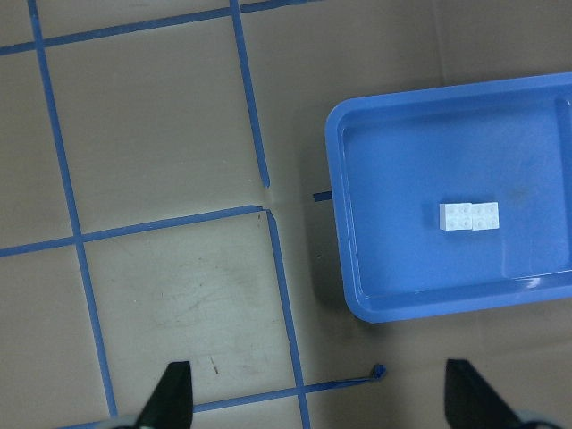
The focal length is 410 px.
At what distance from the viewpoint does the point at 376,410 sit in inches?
20.91

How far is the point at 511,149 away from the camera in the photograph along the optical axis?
0.513 m

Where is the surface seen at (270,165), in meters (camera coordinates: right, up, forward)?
(-0.022, 0.062, 0.511)

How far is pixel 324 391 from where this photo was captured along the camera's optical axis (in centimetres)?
52.8

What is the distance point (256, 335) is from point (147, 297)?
0.145m

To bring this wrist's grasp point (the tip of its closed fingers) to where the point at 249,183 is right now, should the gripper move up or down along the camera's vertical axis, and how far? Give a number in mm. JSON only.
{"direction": "up", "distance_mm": 98}

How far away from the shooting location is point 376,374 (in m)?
0.528

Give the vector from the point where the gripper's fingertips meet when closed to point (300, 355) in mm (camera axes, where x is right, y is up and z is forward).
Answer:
(3, -119, 365)

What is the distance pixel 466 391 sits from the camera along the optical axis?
0.127 metres

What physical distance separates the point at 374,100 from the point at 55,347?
493 mm

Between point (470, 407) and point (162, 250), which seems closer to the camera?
point (470, 407)

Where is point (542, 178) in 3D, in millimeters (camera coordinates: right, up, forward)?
(318, 47, 517)

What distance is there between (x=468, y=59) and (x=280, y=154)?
0.849 feet

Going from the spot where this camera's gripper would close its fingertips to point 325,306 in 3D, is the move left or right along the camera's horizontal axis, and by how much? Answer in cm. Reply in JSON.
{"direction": "right", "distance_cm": 3.5}

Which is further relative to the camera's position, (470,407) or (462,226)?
(462,226)

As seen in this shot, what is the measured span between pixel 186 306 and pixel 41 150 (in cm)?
26.0

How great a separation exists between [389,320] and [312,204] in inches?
6.59

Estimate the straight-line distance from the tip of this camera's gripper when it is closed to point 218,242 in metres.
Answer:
0.370

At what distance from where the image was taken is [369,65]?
0.506 m

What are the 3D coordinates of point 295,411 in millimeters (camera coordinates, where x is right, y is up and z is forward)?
(9, -250, 529)

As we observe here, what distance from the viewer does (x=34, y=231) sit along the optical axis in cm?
51.0

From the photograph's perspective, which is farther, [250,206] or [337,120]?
[250,206]

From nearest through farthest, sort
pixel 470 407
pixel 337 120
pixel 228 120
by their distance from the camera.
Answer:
pixel 470 407 < pixel 337 120 < pixel 228 120

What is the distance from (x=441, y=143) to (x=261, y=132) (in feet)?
0.731

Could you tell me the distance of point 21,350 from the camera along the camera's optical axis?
518 millimetres

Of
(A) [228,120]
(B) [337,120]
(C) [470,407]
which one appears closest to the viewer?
(C) [470,407]

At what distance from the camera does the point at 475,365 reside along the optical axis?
1.739 ft
